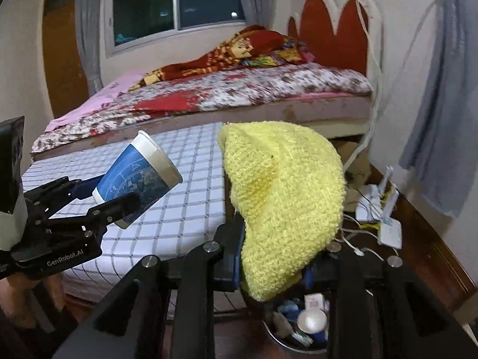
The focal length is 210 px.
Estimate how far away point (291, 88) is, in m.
0.81
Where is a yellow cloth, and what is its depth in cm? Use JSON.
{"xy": [287, 207], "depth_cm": 8.0}
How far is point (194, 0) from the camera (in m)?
1.65
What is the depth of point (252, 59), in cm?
142.5
